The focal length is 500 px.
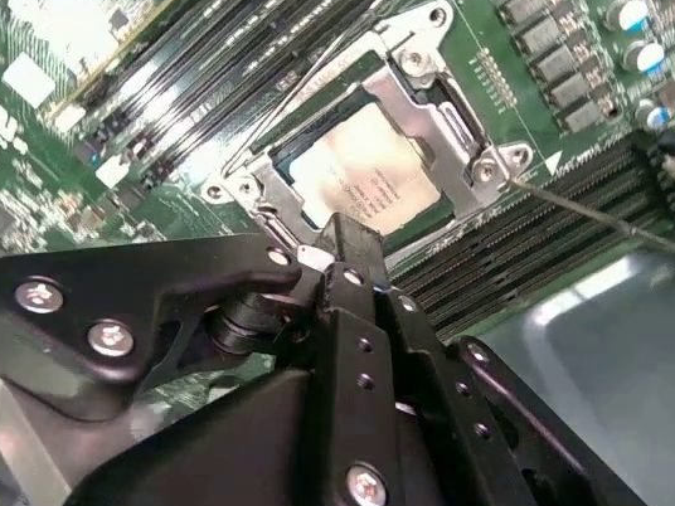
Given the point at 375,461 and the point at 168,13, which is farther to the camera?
the point at 168,13

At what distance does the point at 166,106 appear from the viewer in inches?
6.48

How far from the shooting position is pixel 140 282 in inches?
3.31

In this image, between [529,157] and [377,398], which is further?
[529,157]

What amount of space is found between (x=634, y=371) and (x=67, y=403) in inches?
6.88

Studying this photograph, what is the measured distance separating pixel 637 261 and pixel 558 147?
0.061 metres

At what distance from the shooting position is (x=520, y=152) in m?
0.181

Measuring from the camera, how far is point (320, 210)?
181mm

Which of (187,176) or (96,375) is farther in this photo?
(187,176)

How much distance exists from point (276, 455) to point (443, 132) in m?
0.118

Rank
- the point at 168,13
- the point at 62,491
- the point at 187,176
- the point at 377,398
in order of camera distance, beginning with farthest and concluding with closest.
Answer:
the point at 187,176 > the point at 168,13 > the point at 377,398 > the point at 62,491

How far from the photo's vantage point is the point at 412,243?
0.195 m

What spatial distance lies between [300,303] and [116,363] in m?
0.054

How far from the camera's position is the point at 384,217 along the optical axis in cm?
18.2

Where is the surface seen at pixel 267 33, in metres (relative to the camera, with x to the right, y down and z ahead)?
(-0.022, -0.068, 0.156)

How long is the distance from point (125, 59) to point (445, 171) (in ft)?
0.361

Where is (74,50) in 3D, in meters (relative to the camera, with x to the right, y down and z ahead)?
(-0.085, -0.065, 0.157)

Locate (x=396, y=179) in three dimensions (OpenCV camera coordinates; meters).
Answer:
(0.020, -0.025, 0.175)

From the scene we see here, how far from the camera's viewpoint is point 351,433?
7.2 cm

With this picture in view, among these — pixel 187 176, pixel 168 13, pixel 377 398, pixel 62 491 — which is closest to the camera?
pixel 62 491

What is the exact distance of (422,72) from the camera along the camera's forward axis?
16.0 centimetres

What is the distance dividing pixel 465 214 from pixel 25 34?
0.160 m

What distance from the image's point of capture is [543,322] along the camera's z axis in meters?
0.209
